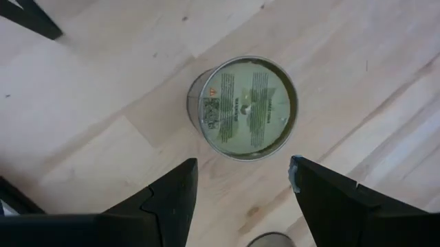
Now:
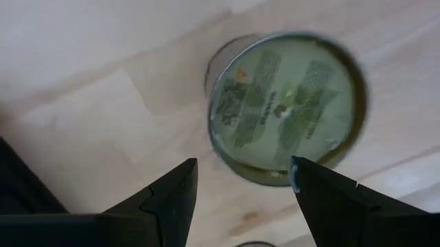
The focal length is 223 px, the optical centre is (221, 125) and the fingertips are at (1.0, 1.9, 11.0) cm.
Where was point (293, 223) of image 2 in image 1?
[289, 207]
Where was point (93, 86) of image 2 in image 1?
[100, 136]
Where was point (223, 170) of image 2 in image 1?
[218, 177]
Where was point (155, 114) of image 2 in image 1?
[154, 144]
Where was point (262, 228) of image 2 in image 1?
[266, 220]
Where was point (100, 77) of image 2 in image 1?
[105, 128]
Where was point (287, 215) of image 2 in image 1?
[281, 202]
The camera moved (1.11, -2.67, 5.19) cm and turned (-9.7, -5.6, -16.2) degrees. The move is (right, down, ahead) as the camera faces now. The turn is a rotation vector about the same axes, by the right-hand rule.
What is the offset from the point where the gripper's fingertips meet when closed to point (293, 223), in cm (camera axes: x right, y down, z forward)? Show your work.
Match in image 1: (289, 207)
Lens distortion: small
Without the rotation = (289, 207) rotated by (9.7, 5.6, 16.2) degrees = (289, 186)
Parallax in y = 186 − 223 = -37 px
Pixels from centre = 186 − 125 = 61 px
Depth = (focal length × move down − pixels from centre × move ahead) ÷ parallax = (223 × (-2.67) − 61 × 5.19) ÷ (-37) = (-595.41 − 316.59) ÷ (-37) = -912 ÷ (-37) = 24.6 cm
Right of the camera = (x − centre x) × depth ÷ focal length = (293 − 221) × 24.6 ÷ 223 = 7.9 cm
Down from the camera = (y − centre y) × depth ÷ focal length = (223 − 125) × 24.6 ÷ 223 = 10.8 cm
Offset = (right, down, depth) − fingertips = (7.9, 10.8, 24.6) − (1.0, 1.9, 11.0) = (6.9, 8.9, 13.6) cm
Between the fingers? no
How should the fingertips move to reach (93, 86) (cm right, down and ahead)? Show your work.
Match in image 1: (100, 136)
Lens distortion: small
Without the rotation = (100, 136) rotated by (9.7, 5.6, 16.2) degrees = (132, 69)
Parallax in x = 132 − 93 = 39 px
Pixels from centre = 132 − 221 = -89 px
Depth = (focal length × move right − pixels from centre × move ahead) ÷ parallax = (223 × 1.11 − (-89) × 5.19) ÷ 39 = (247.53 − (-461.91)) ÷ 39 = 709.44 ÷ 39 = 18.2 cm
Right of the camera ≈ -10.6 cm
Down from the camera ≈ -3.3 cm
Offset = (right, down, depth) − fingertips = (-10.6, -3.3, 18.2) − (1.0, 1.9, 11.0) = (-11.6, -5.2, 7.2) cm
Between the fingers? no
